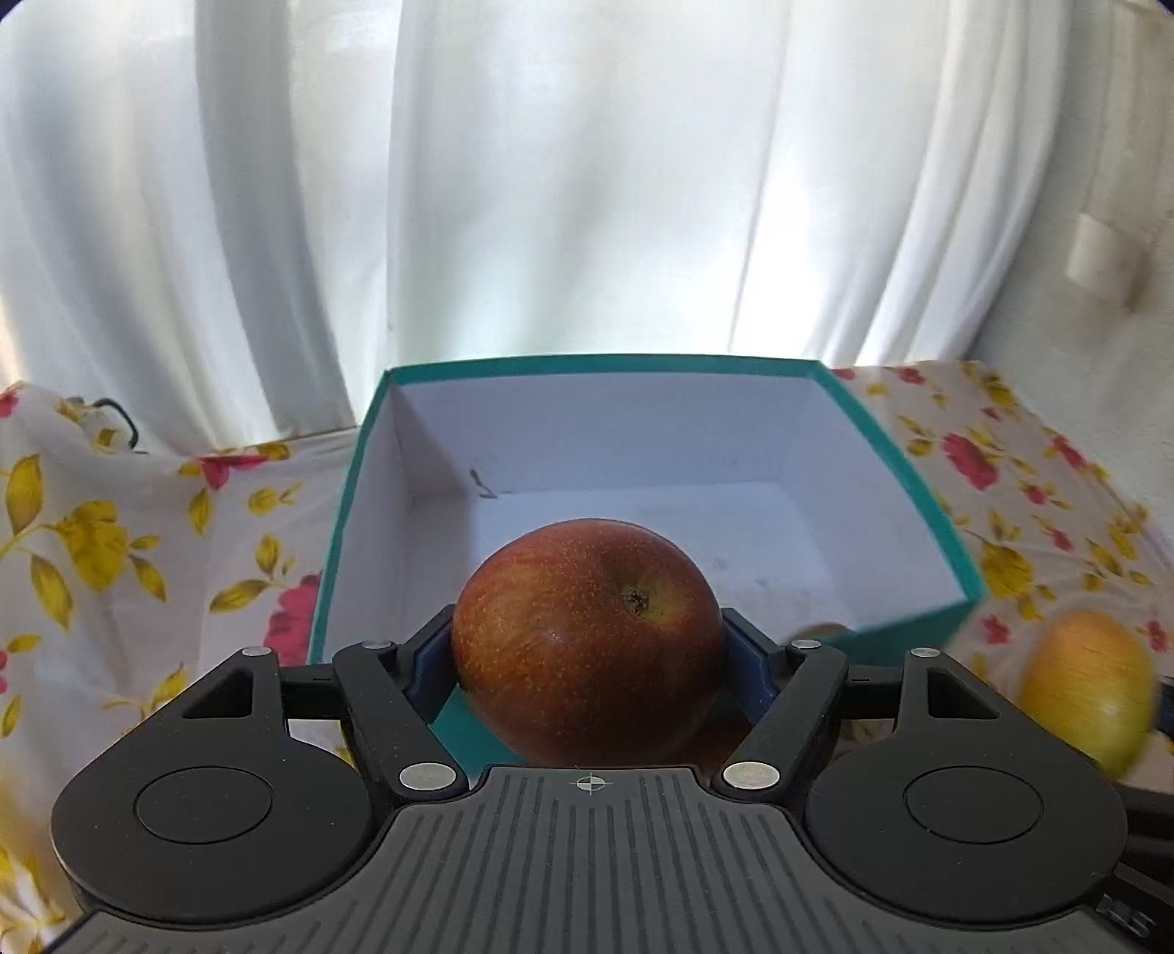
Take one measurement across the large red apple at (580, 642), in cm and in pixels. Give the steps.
Real span ≈ 5.9 cm
Edge pixels: (452, 642), (722, 642)
Span in the image = 722 − 452 = 270 px
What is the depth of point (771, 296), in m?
0.488
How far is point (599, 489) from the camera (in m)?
0.402
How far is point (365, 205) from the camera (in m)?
0.323
